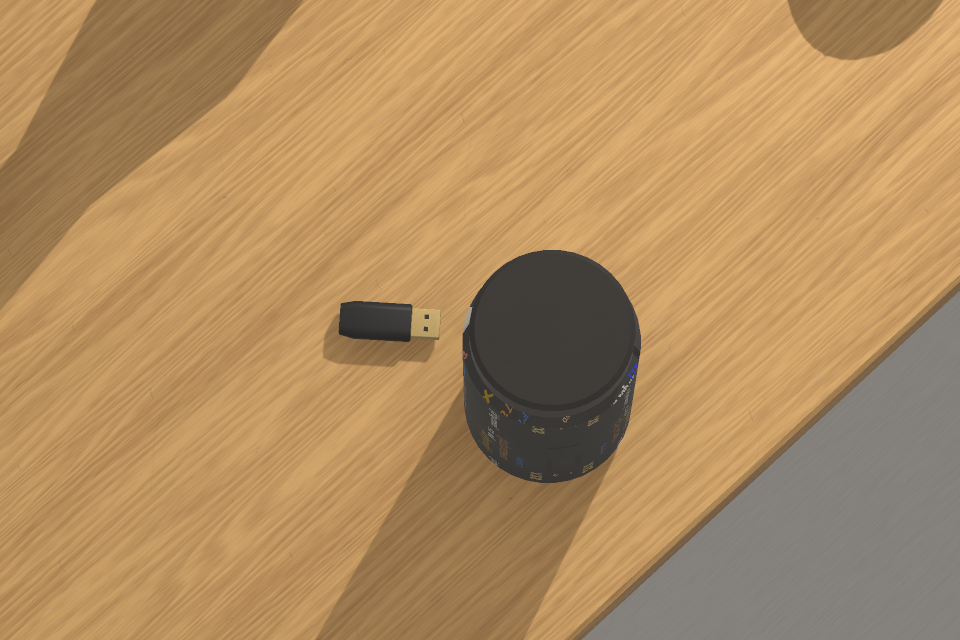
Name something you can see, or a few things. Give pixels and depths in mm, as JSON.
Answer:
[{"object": "jar", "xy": [550, 366], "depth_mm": 1465}]

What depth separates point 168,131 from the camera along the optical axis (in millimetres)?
1624

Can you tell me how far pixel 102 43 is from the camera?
64.30 inches

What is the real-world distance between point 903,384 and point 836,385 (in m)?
0.777

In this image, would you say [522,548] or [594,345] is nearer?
[594,345]

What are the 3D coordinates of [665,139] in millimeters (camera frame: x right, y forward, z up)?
(78, 1622, 76)

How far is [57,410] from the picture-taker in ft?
5.231

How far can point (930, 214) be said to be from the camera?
63.54 inches

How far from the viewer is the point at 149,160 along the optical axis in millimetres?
1621

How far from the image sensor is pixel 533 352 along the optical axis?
1.466 m

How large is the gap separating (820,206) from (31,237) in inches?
13.05

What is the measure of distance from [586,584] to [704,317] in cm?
12.3

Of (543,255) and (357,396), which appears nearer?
(543,255)

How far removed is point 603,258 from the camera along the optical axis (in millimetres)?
1610

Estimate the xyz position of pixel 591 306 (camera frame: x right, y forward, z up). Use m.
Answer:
(0.043, 1.470, 0.005)

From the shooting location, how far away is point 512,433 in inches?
59.21

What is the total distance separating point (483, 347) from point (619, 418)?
0.276 feet
